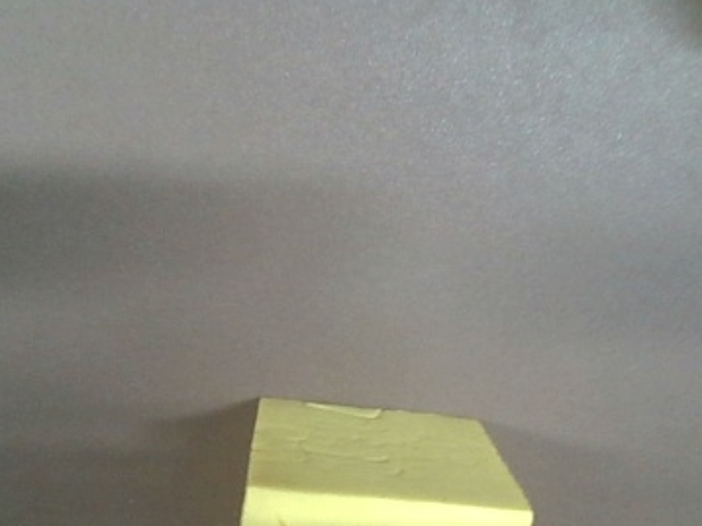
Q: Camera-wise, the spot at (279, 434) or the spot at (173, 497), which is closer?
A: The spot at (279, 434)
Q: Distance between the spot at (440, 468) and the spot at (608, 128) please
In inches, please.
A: 4.0 inches
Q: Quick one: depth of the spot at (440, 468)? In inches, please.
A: 7.1 inches
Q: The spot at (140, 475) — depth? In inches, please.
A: 8.5 inches
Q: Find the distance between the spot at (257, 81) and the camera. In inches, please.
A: 7.9 inches
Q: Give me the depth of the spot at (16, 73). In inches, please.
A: 7.7 inches
